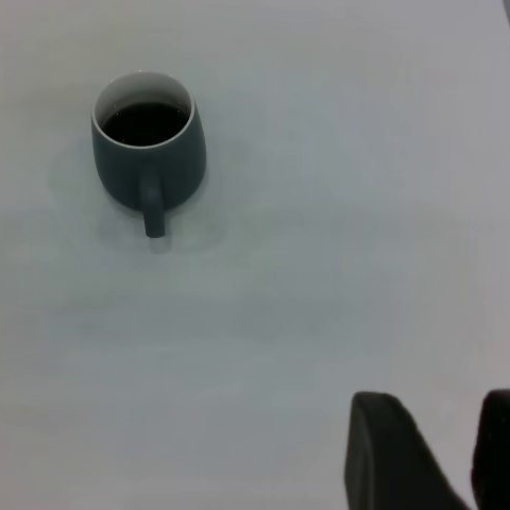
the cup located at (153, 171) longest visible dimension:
139 millimetres
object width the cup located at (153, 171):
89 millimetres
